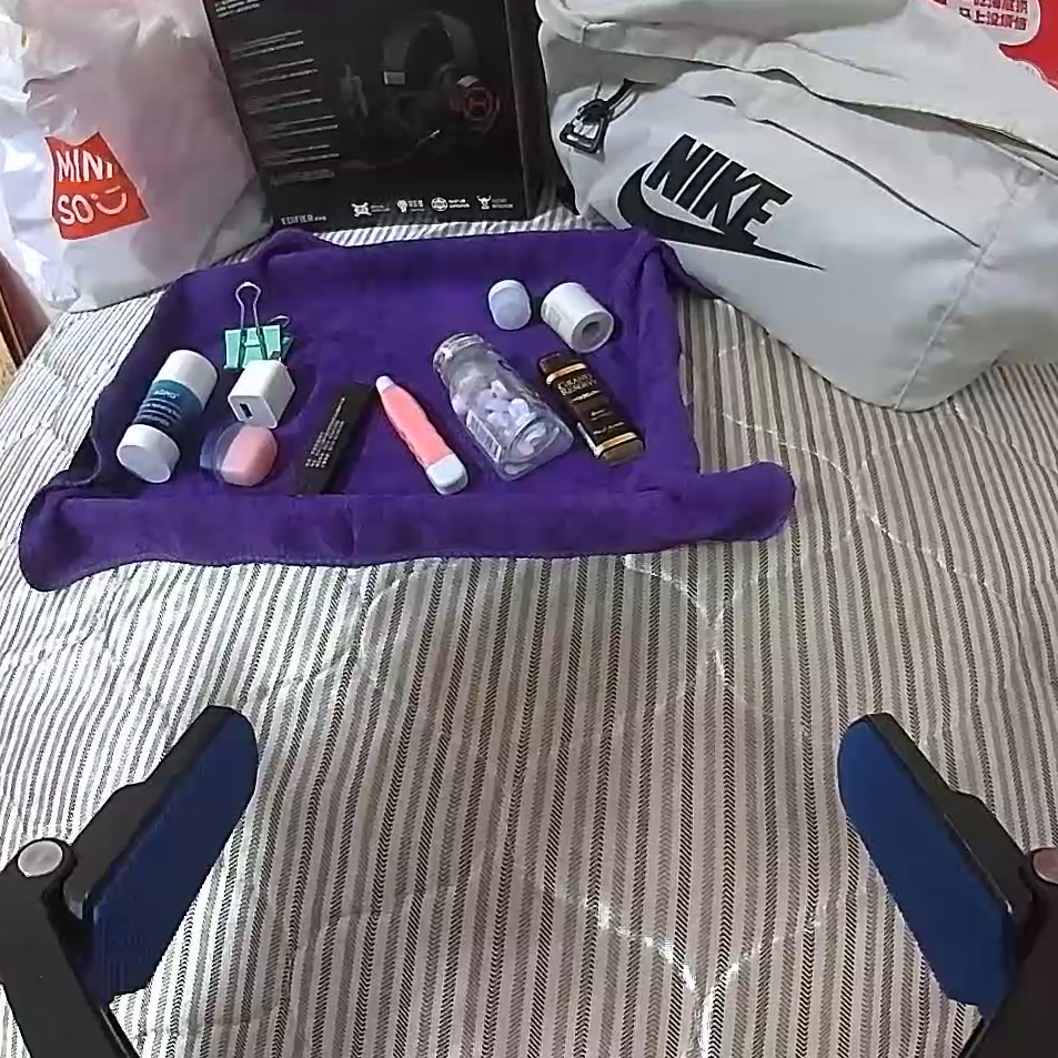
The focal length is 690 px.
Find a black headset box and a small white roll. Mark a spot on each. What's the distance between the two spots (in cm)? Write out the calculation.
Black headset box: pixel (383, 71), depth ≈ 37.7 cm
Small white roll: pixel (575, 316), depth ≈ 35.5 cm
Offset in the image plane ≈ 22.9 cm
Depth offset = 37.7 - 35.5 = 2.2 cm
Total distance = sqrt(offset in the image plane^2 + depth offset^2) = sqrt(22.9^2 + 2.2^2) = 23.0 cm
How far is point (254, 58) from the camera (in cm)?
36.3
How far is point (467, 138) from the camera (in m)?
0.420
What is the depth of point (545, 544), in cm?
29.3
